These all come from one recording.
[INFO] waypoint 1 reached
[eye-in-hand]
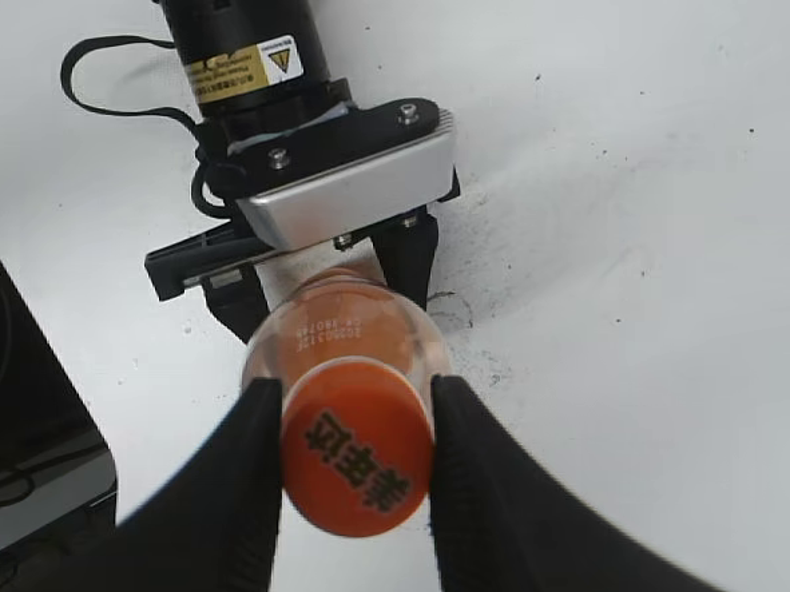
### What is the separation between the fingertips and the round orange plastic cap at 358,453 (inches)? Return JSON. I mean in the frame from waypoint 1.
{"value_in": 0.3}

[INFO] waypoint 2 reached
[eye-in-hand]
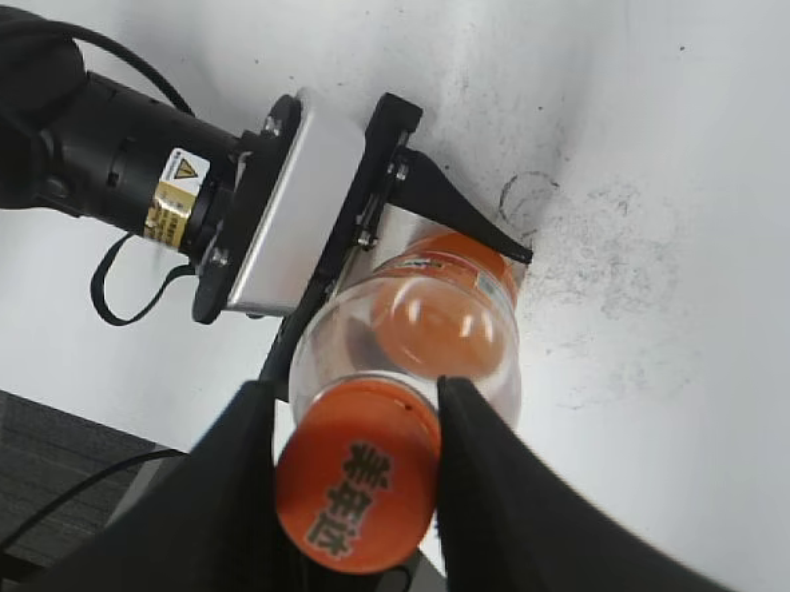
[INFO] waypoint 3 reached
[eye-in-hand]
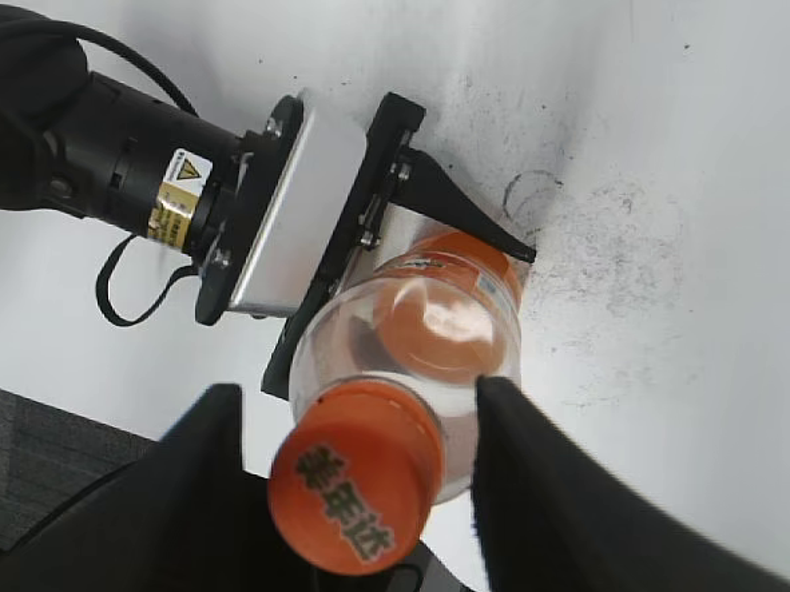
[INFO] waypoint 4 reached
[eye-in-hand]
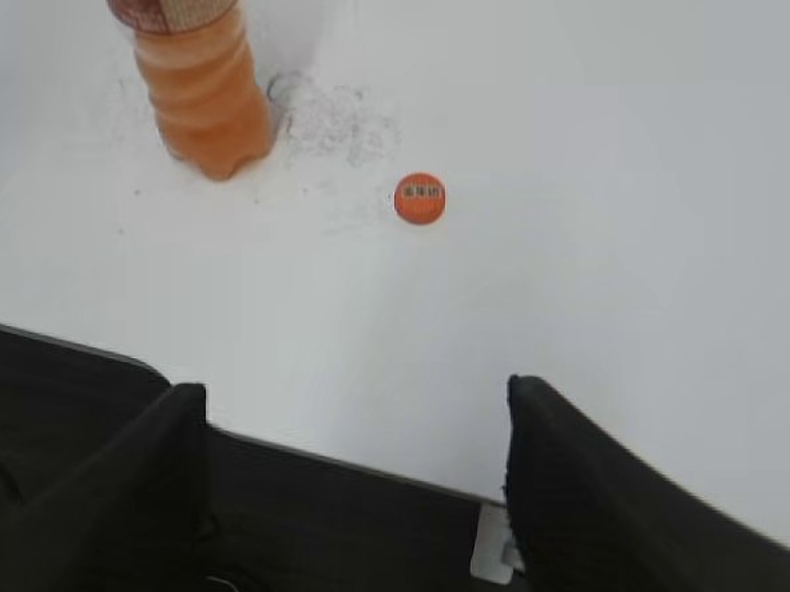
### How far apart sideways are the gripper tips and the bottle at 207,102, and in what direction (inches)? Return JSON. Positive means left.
{"left_in": 2.7}

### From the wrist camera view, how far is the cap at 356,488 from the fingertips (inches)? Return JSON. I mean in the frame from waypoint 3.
{"value_in": 0.7}

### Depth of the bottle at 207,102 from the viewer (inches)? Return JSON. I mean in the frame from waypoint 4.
{"value_in": 12.8}

